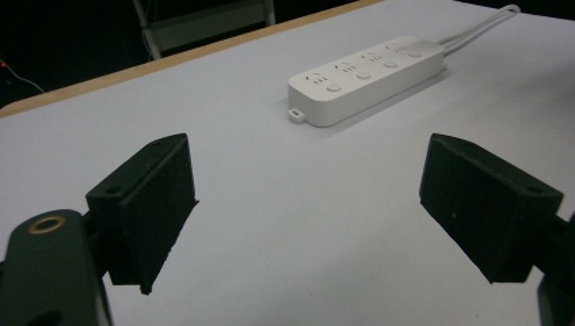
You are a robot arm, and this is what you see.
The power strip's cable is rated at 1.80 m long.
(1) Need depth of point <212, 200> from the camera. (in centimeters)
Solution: 24.6
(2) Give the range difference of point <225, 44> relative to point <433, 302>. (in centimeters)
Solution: 37.8
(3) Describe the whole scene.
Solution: Two dark gripper jaws are open over a white tabletop with a light wood-coloured edge. A white power strip with a row of sockets and buttons lies on the table, its cable running off toward the upper right. The area beyond the table is dark.
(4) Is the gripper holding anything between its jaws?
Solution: No, there is nothing between the jaws.
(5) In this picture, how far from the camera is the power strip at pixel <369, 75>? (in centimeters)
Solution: 32.1
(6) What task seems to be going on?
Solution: Possibly reaching for the power strip
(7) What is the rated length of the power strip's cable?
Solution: 1.80 m
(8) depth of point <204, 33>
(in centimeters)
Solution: 174.0
